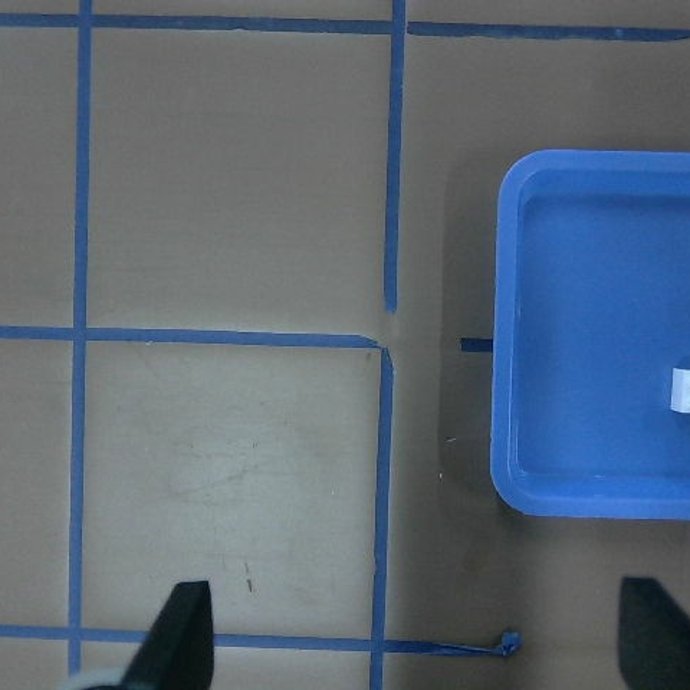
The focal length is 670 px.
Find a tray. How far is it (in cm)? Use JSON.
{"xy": [646, 265], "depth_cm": 50.3}
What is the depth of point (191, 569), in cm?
53.2
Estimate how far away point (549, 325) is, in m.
0.511
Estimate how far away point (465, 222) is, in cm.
50.1
